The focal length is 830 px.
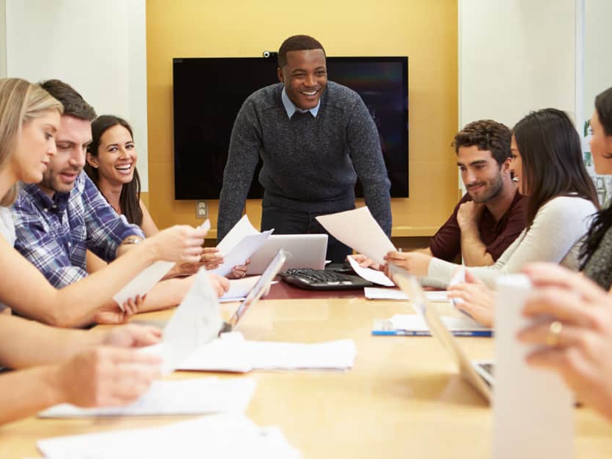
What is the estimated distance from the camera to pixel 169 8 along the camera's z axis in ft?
17.9

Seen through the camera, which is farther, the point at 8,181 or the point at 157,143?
the point at 157,143

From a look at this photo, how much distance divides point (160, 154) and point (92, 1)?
3.67 ft

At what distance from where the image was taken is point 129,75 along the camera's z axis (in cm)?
505

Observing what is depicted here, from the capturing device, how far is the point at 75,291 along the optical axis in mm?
1808

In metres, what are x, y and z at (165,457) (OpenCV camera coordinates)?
(-0.16, 0.26, 0.94)

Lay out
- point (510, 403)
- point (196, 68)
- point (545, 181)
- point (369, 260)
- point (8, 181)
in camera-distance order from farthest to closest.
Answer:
point (196, 68) > point (369, 260) > point (545, 181) > point (8, 181) > point (510, 403)

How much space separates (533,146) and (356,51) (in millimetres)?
3285

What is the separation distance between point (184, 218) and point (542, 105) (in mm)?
2376

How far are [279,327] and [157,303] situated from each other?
457 mm

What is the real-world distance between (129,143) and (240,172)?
49 centimetres

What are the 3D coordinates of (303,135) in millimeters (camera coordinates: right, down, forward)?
(-11, -398, 3538)

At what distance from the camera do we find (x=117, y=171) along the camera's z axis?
3.49 m

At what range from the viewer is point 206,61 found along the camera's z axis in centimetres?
539

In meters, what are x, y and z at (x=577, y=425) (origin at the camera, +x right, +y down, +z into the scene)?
(0.35, 0.25, 1.07)

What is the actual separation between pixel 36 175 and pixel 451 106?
3.98 meters

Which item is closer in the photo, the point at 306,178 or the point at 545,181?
the point at 545,181

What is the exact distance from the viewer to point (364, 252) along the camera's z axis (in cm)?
242

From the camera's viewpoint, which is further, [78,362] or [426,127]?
[426,127]

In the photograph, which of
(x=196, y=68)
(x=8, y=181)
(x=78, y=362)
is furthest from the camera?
(x=196, y=68)

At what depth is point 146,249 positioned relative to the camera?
6.23 feet

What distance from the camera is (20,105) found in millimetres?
1971

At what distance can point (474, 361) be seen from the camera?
1.40 meters
